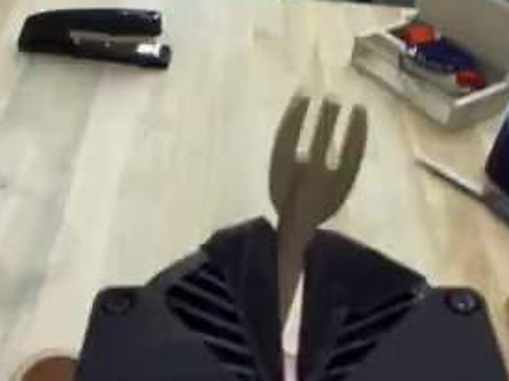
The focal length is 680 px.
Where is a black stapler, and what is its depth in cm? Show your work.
Position in the image: (111, 36)
Edges: (24, 23), (156, 40)
Apparent span = sqrt((156 - 24)**2 + (40 - 23)**2) = 133 px
Real span ~ 15.5 cm
Depth = focal length * real span / apparent span = 680 * 15.5 / 133 = 79.2 cm
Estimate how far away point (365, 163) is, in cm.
74.2
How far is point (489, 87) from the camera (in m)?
0.82
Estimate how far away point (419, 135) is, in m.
0.80
